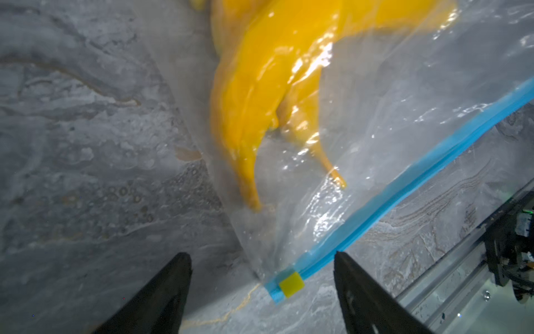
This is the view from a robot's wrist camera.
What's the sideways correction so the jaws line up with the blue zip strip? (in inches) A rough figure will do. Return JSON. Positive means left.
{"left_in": -2}
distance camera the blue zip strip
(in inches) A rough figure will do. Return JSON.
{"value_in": 6}
